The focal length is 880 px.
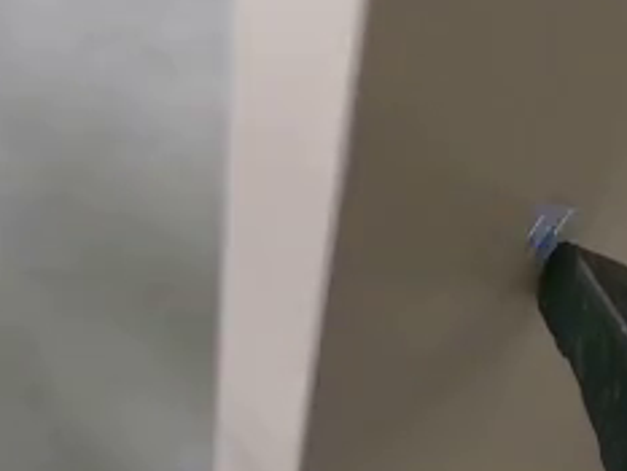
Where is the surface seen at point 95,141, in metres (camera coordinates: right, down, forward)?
(-0.124, -0.054, 0.490)

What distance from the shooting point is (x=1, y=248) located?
54.7 centimetres

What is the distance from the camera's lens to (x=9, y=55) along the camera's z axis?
462mm

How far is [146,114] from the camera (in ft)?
1.562

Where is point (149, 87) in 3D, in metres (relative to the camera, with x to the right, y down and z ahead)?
(-0.088, -0.079, 0.466)

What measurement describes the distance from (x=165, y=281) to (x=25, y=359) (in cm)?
14.3

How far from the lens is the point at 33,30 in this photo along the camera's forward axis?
0.452m

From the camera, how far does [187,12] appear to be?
1.441 feet

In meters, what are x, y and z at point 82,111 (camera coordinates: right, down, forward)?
(-0.129, -0.069, 0.479)

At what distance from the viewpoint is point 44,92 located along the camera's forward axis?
474mm

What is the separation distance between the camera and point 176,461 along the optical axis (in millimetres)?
656

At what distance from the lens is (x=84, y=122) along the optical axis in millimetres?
483

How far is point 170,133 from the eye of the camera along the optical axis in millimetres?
481
